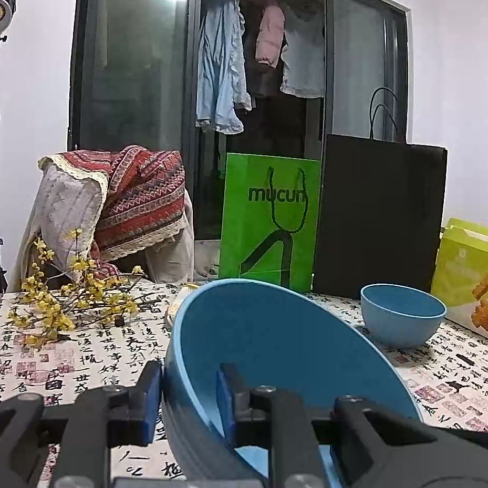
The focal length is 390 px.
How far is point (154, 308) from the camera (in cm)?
68.4
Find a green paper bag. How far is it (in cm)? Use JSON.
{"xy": [271, 196], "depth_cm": 70.3}
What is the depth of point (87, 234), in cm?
102.4
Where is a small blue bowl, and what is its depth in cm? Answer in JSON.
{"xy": [403, 317], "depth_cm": 50.5}
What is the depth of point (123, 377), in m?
0.470
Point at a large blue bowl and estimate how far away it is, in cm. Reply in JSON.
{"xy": [283, 341], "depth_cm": 22.9}
